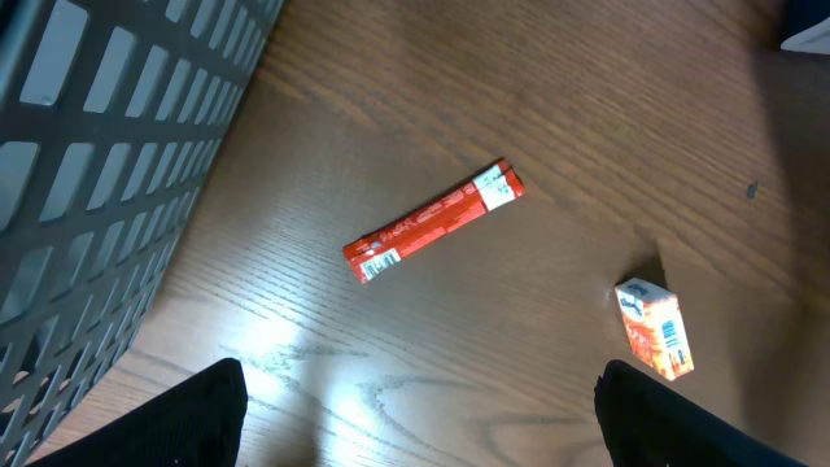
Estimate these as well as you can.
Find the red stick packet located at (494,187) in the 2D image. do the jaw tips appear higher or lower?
Lower
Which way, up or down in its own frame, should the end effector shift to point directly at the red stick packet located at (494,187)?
down
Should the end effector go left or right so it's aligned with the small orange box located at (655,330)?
right
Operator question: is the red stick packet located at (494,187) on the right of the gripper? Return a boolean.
True
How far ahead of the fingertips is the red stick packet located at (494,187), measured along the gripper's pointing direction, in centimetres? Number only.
26.3
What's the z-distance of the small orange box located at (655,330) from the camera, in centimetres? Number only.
34.4
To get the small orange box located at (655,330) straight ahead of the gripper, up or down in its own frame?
down
